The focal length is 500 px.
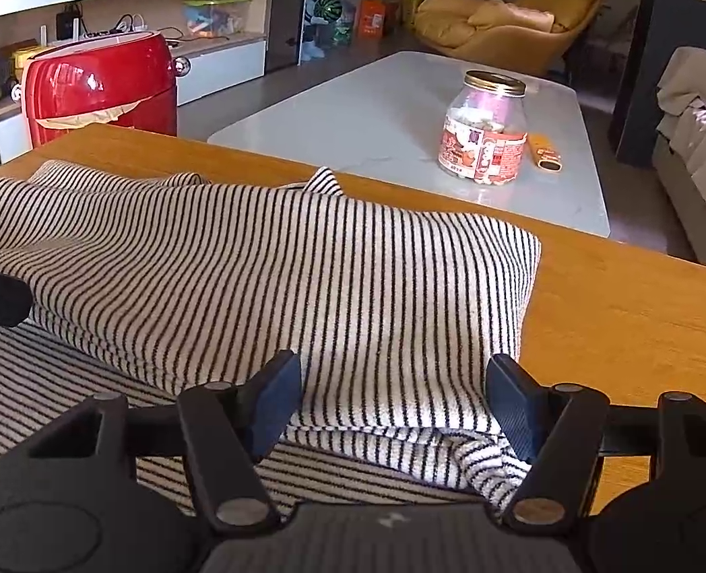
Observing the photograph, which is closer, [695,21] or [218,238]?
[218,238]

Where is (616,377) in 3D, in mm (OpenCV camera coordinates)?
(125, 46, 215)

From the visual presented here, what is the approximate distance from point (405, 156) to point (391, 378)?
0.635 m

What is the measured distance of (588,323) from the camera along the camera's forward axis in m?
0.248

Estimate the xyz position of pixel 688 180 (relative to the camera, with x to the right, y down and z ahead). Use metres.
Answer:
(1.162, -0.352, 1.443)

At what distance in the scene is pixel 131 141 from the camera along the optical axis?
0.398m

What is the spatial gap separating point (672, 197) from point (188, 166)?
184.8 centimetres

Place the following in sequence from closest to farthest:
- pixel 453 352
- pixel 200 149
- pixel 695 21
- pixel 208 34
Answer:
pixel 453 352 → pixel 200 149 → pixel 695 21 → pixel 208 34

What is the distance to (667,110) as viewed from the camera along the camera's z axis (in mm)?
1671

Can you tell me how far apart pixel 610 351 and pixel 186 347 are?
0.197 m

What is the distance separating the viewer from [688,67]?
1.604 m

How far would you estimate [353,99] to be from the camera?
0.989 meters

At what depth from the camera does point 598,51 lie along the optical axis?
3.993 metres

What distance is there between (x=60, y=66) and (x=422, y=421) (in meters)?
0.733

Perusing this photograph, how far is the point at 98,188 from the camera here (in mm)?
241

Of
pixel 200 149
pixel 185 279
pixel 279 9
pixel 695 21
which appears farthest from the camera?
pixel 279 9

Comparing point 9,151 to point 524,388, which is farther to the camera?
point 9,151

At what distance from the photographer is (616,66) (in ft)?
12.974

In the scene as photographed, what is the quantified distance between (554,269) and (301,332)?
0.624 ft

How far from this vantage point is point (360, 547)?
0.175ft

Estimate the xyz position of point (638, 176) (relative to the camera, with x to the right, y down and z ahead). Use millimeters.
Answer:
(1306, -490, 2002)

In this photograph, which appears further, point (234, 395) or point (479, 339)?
point (479, 339)

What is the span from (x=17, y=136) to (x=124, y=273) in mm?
1634
